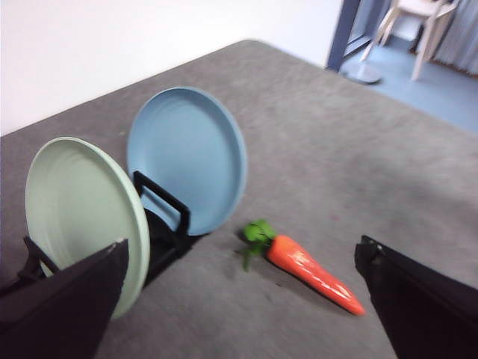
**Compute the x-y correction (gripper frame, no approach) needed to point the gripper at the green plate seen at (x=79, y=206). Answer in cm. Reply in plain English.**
The alignment correction needed for the green plate seen at (x=79, y=206) in the gripper frame is 19.4 cm to the left and 9.8 cm down.

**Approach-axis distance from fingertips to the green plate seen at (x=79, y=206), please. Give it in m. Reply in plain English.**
In the pointing direction, the distance still to close between the jaws and the green plate seen at (x=79, y=206) is 0.250 m.

